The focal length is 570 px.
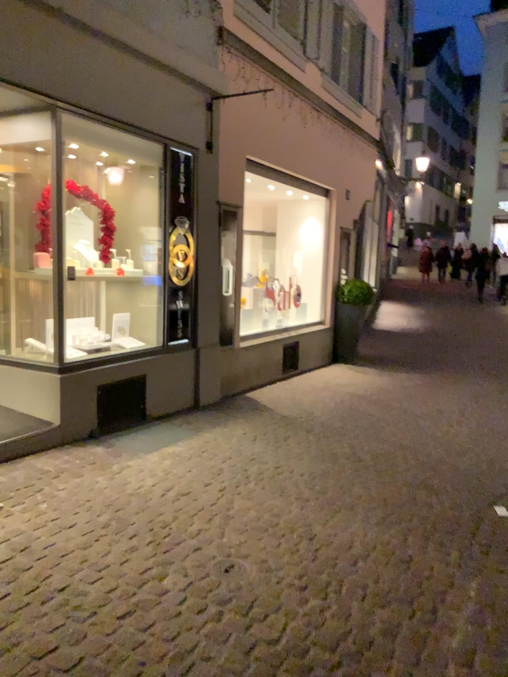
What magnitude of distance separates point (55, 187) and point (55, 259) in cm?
50

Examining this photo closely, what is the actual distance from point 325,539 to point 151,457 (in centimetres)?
150

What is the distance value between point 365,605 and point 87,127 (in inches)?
142

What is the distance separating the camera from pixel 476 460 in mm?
4785

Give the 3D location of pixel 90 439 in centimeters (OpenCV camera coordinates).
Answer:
(-124, 82, 431)

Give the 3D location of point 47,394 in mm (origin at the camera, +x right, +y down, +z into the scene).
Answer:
(-1517, 465, 4184)

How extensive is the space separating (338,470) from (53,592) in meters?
2.32

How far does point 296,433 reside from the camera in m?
4.89

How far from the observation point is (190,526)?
9.80 feet

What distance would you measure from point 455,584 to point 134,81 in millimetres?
4161

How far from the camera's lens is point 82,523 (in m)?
2.89

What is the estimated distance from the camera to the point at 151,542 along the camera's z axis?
9.07 ft

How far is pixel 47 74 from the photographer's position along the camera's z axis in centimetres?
376

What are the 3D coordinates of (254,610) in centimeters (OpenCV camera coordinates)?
(0, 112, 227)

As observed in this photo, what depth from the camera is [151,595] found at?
2314 mm

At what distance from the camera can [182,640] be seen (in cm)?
205

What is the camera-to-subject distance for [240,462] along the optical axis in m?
4.05

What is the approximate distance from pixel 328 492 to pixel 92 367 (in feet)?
6.56

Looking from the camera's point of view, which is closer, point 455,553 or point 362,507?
point 455,553
